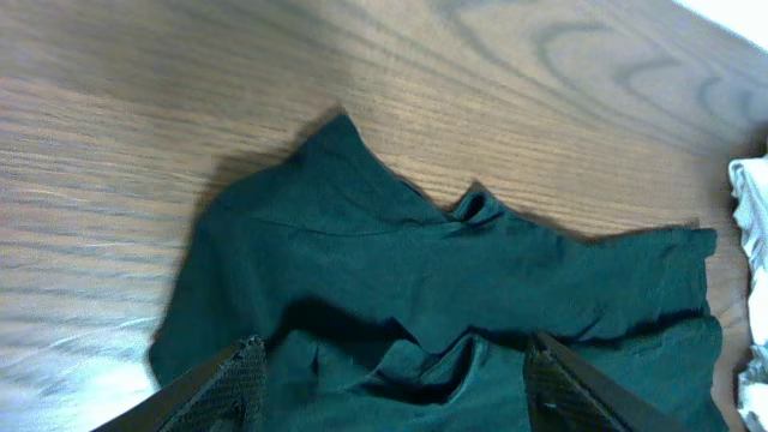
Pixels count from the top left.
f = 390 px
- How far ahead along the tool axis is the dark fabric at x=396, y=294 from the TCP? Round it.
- 13 centimetres.
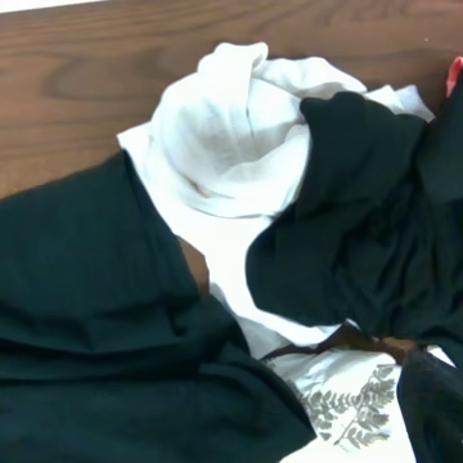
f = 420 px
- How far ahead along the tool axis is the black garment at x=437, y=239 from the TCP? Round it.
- 21 centimetres.
